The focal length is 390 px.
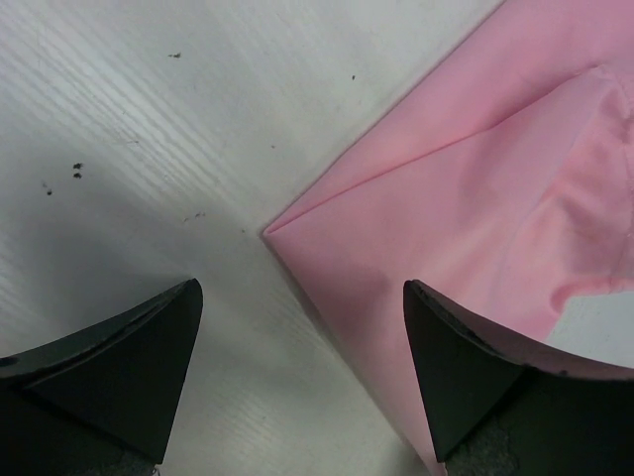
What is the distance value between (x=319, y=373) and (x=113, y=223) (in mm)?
115

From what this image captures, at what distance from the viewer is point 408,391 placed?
0.22m

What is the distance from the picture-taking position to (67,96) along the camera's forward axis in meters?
0.12

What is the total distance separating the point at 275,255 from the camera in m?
0.17

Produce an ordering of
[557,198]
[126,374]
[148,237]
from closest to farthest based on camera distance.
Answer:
[126,374] < [148,237] < [557,198]

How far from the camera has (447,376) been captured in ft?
0.33

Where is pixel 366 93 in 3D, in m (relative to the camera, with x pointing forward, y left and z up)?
(0.175, -0.023, 0.067)

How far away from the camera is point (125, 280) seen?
0.456 feet

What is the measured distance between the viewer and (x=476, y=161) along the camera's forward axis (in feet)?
0.71

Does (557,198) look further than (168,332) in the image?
Yes

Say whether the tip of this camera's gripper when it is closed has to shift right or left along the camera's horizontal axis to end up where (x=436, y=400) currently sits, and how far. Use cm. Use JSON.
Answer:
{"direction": "right", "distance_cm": 3.9}

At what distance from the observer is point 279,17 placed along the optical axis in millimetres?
150

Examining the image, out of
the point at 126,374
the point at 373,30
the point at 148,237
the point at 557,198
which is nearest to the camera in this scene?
the point at 126,374

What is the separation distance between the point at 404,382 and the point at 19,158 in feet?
0.66

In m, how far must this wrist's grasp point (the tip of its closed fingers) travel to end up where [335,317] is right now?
0.04

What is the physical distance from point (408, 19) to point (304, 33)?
0.185ft

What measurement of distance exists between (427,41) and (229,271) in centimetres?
14.4

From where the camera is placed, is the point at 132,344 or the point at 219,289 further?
the point at 219,289

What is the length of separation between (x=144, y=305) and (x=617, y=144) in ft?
0.79

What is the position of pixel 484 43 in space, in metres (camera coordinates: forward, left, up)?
(0.205, -0.090, 0.106)

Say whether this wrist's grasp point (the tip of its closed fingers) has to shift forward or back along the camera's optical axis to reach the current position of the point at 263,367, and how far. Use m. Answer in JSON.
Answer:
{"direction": "forward", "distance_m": 0.024}

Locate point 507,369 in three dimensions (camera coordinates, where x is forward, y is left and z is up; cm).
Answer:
(6.9, -3.4, -2.3)

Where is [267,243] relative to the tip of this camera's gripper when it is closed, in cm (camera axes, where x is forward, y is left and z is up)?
(1.5, 1.5, 1.7)

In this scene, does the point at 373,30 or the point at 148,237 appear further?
the point at 373,30

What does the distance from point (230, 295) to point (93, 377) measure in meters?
0.08

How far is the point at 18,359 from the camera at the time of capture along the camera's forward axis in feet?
0.25

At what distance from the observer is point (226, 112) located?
0.15m
